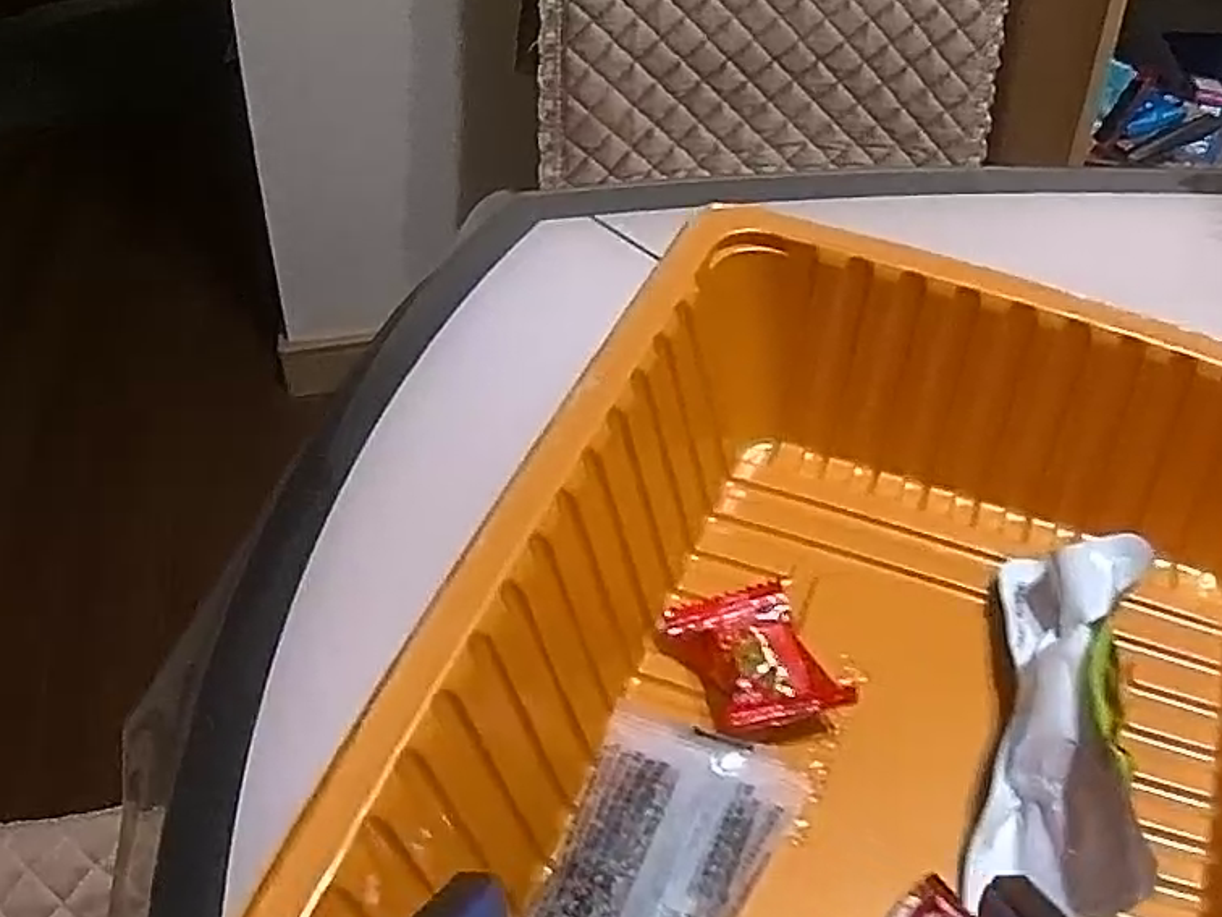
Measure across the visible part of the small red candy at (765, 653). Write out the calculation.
Physical span ~ 2.9 cm
Edges: (705, 694), (800, 630)
Apparent span = sqrt((800 - 705)**2 + (694 - 630)**2) = 115 px
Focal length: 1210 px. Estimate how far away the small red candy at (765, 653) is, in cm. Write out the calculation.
Depth = focal length * physical span / apparent span = 1210 * 2.9 / 115 = 30.5 cm
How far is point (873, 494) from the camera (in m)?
0.364
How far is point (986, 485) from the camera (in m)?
0.363
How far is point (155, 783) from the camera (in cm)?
29.1
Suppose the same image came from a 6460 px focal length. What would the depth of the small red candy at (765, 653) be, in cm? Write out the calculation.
Depth = focal length * physical span / apparent span = 6460 * 2.9 / 115 = 162.9 cm
